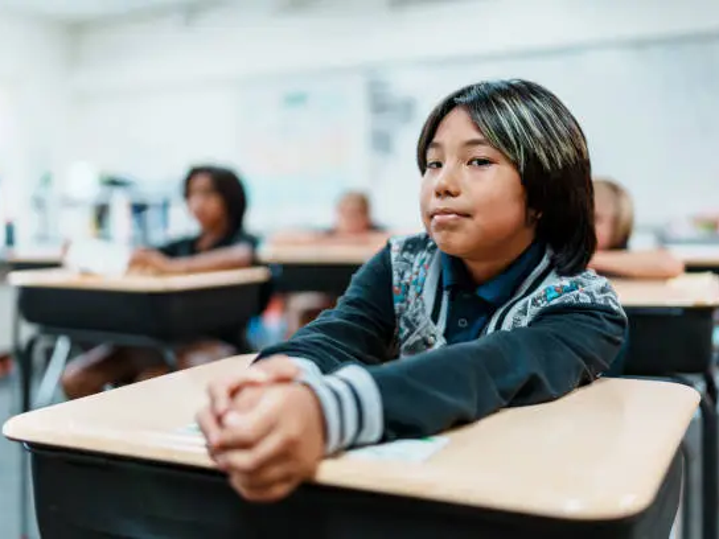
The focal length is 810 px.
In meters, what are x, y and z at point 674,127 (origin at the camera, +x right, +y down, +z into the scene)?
(1.85, -0.84, 4.75)

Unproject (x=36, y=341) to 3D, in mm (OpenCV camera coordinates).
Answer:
(-882, 197, 2193)

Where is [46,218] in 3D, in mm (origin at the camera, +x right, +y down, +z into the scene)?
(-2277, -371, 5852)

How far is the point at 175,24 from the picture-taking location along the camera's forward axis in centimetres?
624

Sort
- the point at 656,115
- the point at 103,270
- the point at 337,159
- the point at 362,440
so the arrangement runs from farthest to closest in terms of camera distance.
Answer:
the point at 337,159 → the point at 656,115 → the point at 103,270 → the point at 362,440

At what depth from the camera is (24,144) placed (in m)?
6.20

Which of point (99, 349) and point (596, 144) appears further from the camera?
point (596, 144)

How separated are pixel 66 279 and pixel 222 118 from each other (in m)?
4.09

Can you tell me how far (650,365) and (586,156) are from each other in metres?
0.79

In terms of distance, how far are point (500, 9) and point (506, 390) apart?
15.7ft

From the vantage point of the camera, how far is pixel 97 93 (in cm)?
661

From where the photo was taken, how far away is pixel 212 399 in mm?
633

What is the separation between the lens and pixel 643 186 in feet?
15.9

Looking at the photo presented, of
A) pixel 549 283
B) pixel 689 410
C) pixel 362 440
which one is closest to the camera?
pixel 362 440

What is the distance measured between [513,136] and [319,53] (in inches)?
198

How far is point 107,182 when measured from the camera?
5161 mm

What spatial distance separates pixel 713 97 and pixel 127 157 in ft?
14.4

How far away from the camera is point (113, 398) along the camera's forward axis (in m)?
0.86

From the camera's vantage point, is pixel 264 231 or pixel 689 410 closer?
pixel 689 410

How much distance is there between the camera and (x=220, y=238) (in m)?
2.88

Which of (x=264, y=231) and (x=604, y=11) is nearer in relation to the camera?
(x=604, y=11)

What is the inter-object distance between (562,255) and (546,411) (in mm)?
290

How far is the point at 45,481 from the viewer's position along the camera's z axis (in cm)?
77
